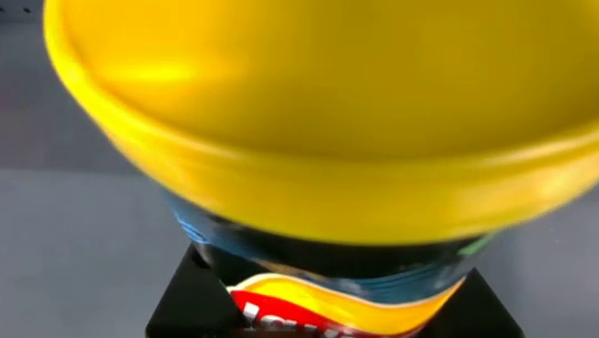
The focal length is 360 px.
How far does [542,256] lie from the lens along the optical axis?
0.250 metres

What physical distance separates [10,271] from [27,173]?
0.072 metres

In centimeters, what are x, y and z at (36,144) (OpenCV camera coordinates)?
(-20.1, -1.9, 27.1)

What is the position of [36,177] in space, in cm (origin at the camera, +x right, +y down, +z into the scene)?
(-19.2, 0.6, 25.8)

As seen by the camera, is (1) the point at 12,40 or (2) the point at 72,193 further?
(1) the point at 12,40

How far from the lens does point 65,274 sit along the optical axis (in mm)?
226

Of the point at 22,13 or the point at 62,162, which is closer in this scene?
the point at 62,162

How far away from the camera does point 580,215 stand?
0.267 meters

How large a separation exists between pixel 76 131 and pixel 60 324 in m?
0.143

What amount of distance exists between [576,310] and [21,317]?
13.47 inches

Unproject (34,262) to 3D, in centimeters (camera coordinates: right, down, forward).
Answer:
(-17.1, 6.1, 22.8)

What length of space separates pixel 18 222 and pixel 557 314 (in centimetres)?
35.8

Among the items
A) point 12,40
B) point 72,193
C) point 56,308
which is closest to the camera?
point 56,308

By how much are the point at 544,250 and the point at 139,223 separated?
0.276 metres

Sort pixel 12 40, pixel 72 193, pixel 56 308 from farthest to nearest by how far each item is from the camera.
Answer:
pixel 12 40, pixel 72 193, pixel 56 308

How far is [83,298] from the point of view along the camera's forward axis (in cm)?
21.9

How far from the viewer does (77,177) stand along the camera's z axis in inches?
10.22

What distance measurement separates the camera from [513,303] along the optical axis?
23.4cm

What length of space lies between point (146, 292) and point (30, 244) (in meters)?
0.088

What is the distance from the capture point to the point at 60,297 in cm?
21.9

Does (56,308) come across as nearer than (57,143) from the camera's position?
Yes

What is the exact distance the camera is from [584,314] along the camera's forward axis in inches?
9.22

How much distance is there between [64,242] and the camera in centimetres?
23.6
